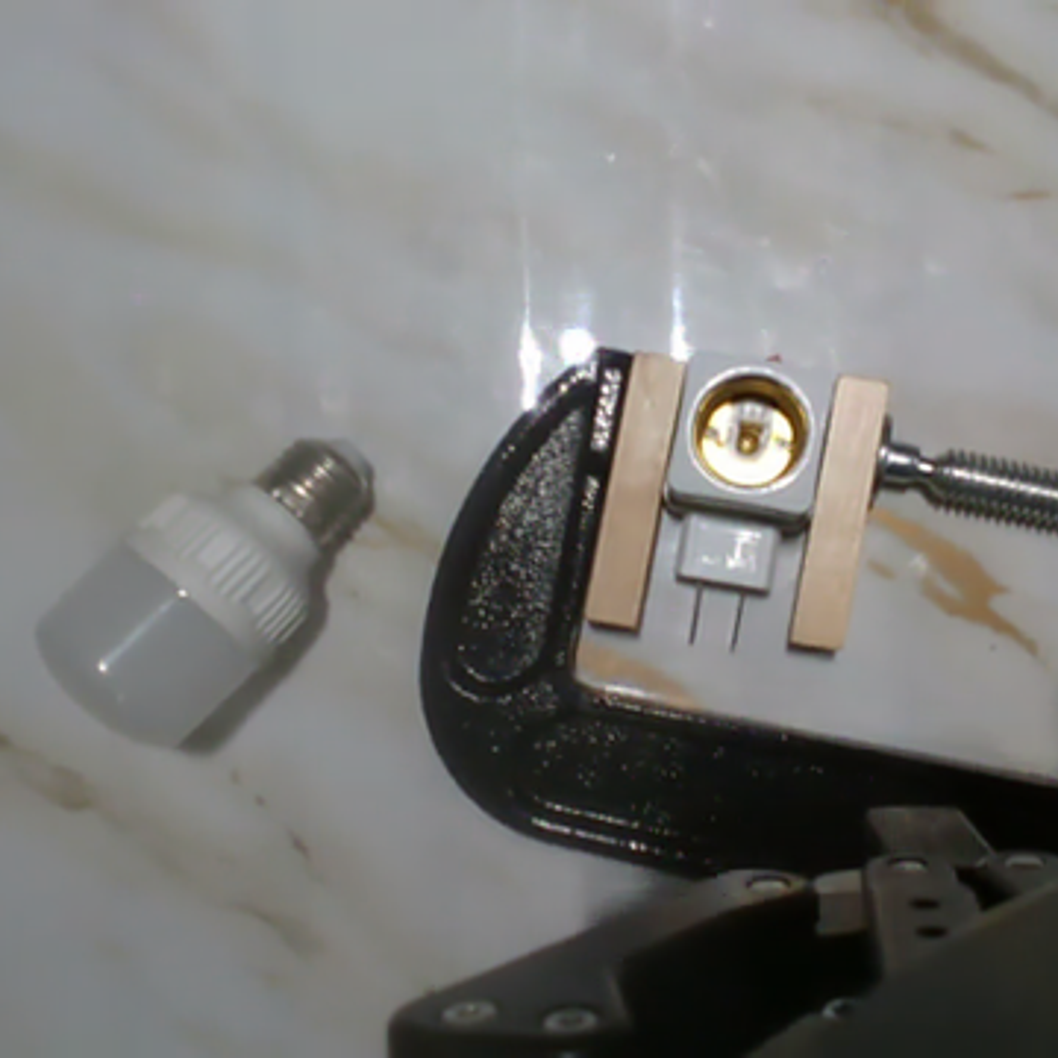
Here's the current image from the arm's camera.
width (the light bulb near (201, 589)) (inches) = 1.8
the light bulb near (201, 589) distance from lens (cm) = 33.2
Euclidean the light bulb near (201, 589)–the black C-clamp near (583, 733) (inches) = 4.2
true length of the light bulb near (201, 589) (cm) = 9.7
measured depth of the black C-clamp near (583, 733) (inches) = 14.4
